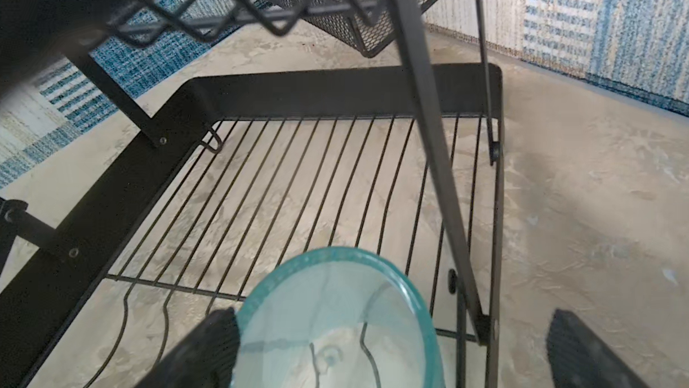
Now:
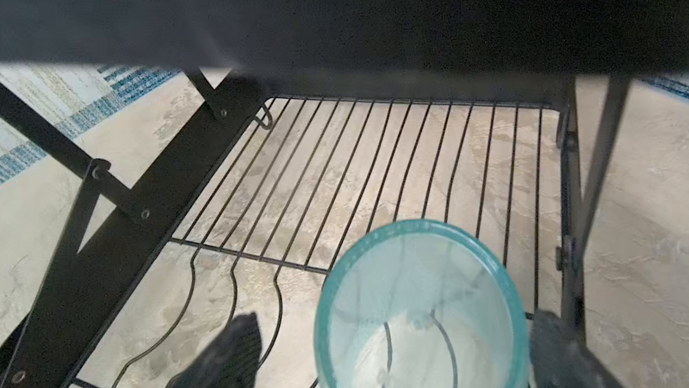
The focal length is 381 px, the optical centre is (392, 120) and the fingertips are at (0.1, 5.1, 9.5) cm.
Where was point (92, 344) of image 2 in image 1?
out of view
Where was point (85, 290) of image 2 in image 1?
[7, 335]
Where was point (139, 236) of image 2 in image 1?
[68, 275]
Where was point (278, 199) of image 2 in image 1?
[220, 226]
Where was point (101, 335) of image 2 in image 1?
[27, 382]
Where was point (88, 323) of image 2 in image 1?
[11, 370]
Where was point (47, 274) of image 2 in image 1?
out of view
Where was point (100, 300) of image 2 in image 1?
[25, 344]
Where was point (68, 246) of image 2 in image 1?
out of view
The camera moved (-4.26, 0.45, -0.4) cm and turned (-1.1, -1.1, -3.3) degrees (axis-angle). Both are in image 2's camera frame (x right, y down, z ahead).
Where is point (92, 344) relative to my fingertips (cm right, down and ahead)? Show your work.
Same point in image 1: out of view, so can't triangulate
Depth ≈ 24.6 cm
Right of the camera ≈ -19.4 cm
Down from the camera ≈ 13.5 cm
Offset = (right, down, depth) − fingertips = (-19.4, 13.5, 24.6) − (0.1, 5.1, 9.5) = (-19.5, 8.4, 15.1) cm
Would closing now pinch that exact spot? no
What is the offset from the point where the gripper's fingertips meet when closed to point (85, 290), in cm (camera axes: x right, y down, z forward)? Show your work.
Same point in image 1: (7, 335)
Lens distortion: small
With the camera's turn undone = (7, 335) rotated by (1.1, 1.1, 3.3) degrees = (14, 300)
Shift in x = 14 − 85 = -71 px
Pixels from centre = 14 − 392 = -378 px
Depth = (focal length × move right − pixels from centre × move ahead) / shift = (381 × (-4.26) − (-378) × (-0.4)) / (-71) = (-1623.06 − 151.2) / (-71) = -1774.26 / (-71) = 25.0 cm
Right of the camera ≈ -20.2 cm
Down from the camera ≈ 10.4 cm
Offset = (right, down, depth) − fingertips = (-20.2, 10.4, 25.0) − (0.1, 5.1, 9.5) = (-20.3, 5.3, 15.5) cm
Would closing now pinch that exact spot? no
